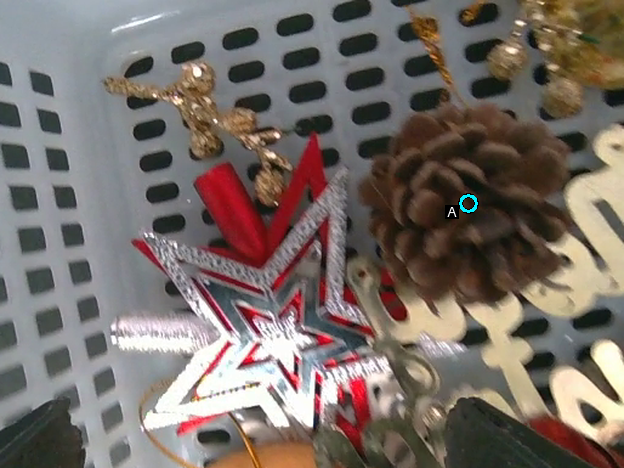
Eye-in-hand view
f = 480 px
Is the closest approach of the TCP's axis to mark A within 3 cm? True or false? False.
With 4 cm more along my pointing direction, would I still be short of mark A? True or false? False.
